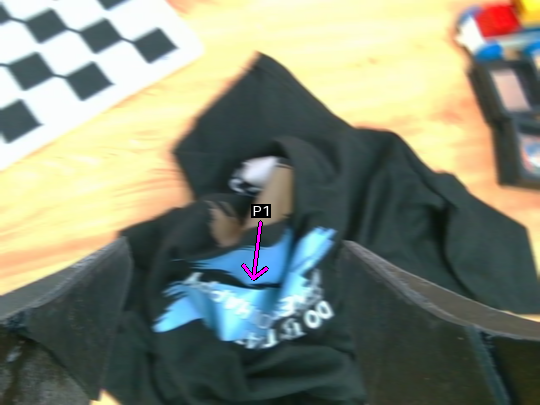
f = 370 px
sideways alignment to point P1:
1.2cm right
